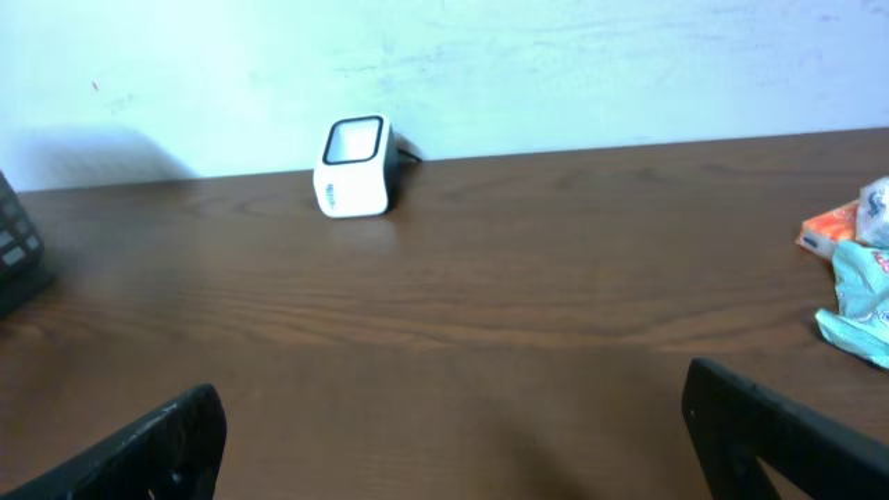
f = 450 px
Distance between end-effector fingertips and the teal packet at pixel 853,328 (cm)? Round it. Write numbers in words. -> Thirty-one centimetres.
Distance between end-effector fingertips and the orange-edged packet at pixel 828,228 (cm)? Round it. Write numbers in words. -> Forty centimetres.
